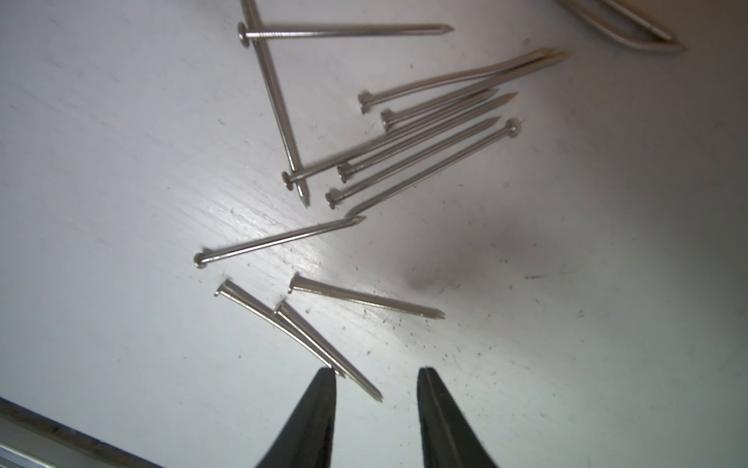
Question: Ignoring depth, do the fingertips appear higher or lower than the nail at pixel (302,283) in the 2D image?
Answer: lower

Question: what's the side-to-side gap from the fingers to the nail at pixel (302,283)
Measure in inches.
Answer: 1.3 inches left

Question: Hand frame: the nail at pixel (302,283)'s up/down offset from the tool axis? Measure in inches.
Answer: 0.6 inches up

